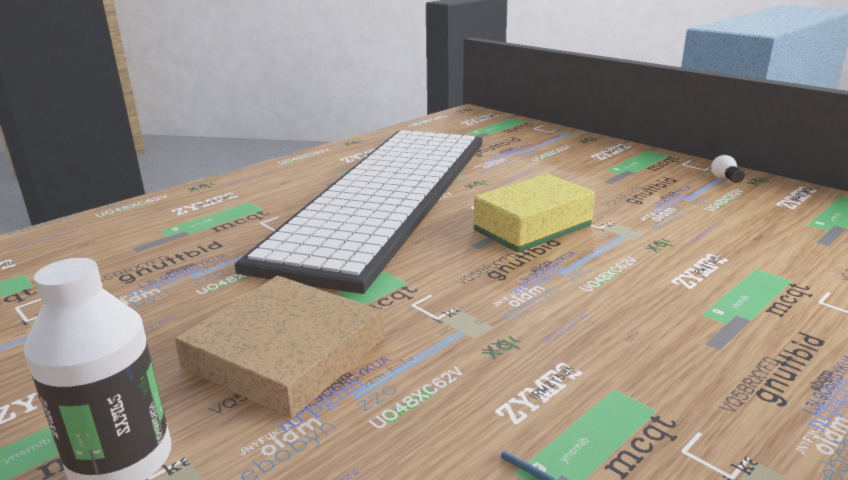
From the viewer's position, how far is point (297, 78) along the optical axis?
3672 mm

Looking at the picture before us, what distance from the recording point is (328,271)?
58.8cm

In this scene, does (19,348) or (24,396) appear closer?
(24,396)

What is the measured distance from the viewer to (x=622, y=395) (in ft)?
1.480

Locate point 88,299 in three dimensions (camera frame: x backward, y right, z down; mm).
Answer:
(-351, -179, 32)

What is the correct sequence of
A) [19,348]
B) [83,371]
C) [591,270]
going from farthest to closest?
[591,270] > [19,348] > [83,371]

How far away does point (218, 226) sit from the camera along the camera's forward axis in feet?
2.339

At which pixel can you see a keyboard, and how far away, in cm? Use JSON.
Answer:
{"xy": [363, 214], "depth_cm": 69.3}

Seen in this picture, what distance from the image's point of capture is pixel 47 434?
0.427 metres

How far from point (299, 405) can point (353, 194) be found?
13.57 inches

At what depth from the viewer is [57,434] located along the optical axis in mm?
366

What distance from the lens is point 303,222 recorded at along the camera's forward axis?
677 mm

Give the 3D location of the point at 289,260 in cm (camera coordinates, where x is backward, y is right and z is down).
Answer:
(-60.2, -12.3, 1.9)

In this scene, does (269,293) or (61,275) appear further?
(269,293)

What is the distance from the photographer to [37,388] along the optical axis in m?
0.357

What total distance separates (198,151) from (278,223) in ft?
10.500

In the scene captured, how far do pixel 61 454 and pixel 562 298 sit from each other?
0.385 meters

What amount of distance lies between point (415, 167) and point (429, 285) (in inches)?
10.43

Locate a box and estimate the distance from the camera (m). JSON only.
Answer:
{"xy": [281, 343], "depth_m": 0.467}
